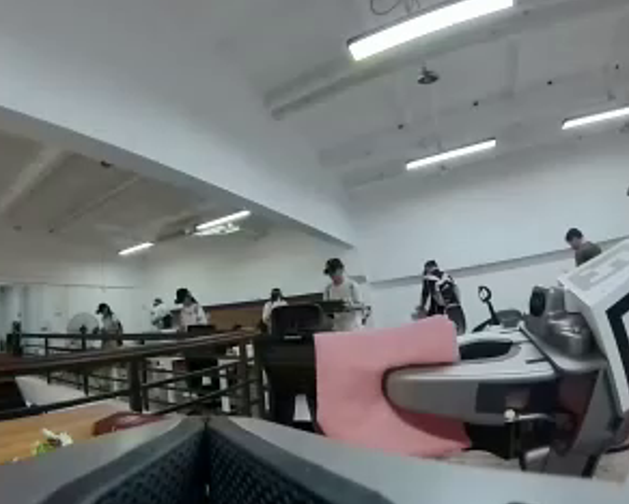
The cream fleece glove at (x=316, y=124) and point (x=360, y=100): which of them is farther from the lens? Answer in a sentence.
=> I can't answer that: there isn't a cream fleece glove in the photo.
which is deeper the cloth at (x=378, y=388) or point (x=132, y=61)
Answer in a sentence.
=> Between point (x=132, y=61) and the cloth at (x=378, y=388), the one that lies farther from the camera is point (x=132, y=61).
